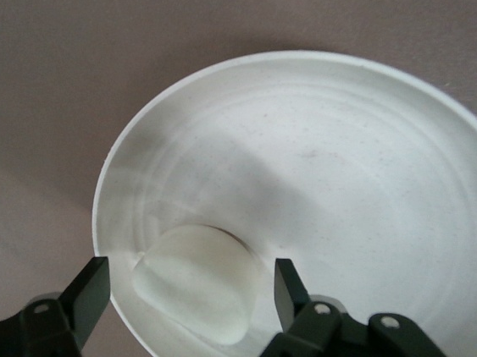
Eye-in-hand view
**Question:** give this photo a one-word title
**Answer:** reaching

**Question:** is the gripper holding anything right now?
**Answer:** doesn't look like it, the fingers are open

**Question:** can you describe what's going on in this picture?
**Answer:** a big, round white dish sits on a plain brownish surface, with a smooth, pale rounded item resting inside it near the lower left. two black gripper fingers reach in from the bottom edge, one on either side of that item.

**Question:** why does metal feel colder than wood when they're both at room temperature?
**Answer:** metal conducts heat away from your skin much faster than wood does.

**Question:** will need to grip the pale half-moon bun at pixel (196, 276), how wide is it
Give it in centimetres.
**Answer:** It measures about 6.1 cm.

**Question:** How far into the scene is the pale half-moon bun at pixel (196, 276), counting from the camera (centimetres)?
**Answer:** 16.0 cm from the camera.

